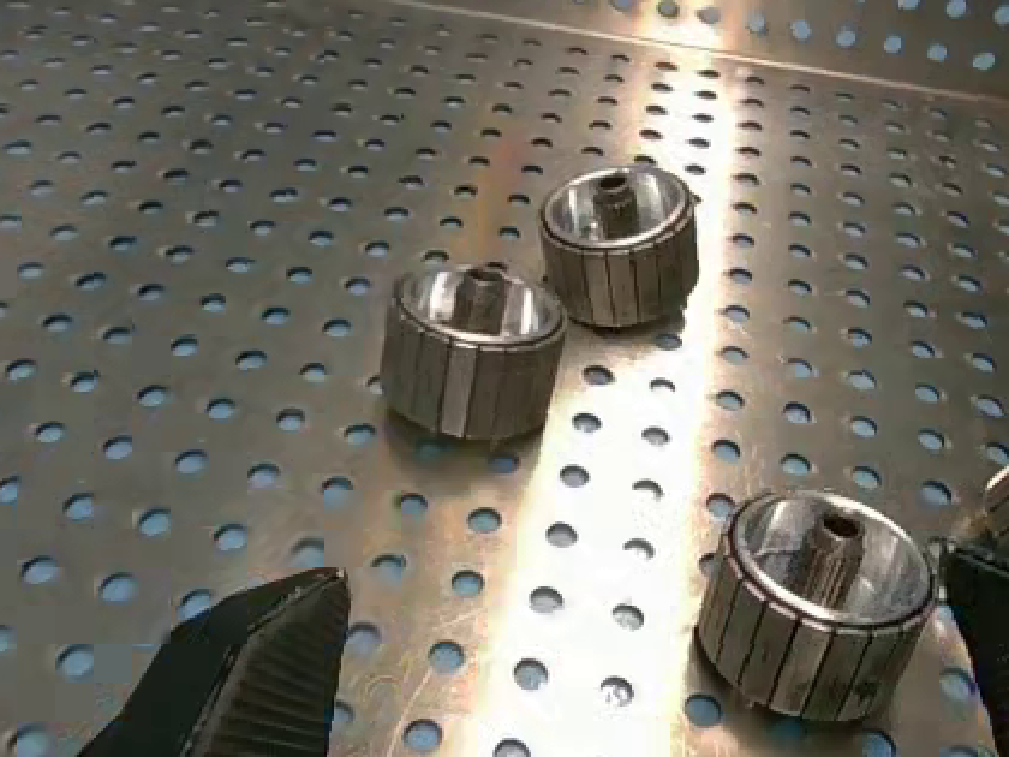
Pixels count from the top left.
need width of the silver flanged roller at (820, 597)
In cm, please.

3.2

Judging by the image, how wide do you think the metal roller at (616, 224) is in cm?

3.3

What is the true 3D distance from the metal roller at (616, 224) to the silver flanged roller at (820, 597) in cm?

10.3

